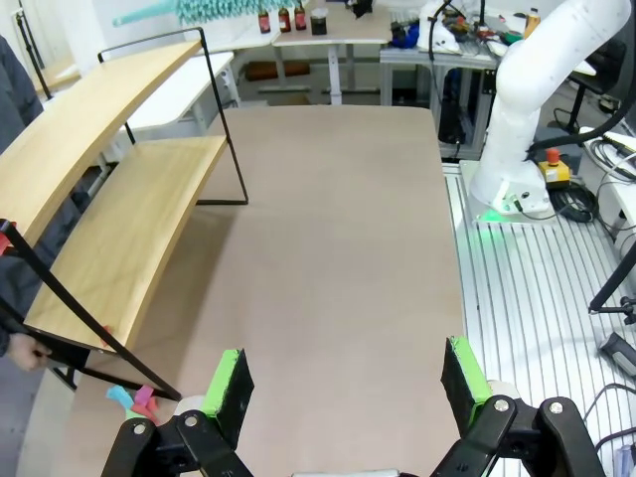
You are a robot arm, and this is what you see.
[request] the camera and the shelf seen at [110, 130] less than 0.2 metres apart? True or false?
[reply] false
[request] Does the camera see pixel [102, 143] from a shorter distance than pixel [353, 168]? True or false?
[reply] true
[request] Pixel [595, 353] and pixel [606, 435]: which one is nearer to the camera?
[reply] Closer: pixel [606, 435]
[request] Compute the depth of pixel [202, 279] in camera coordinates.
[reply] Its depth is about 0.596 metres.
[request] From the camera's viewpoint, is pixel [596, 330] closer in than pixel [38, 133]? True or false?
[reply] false
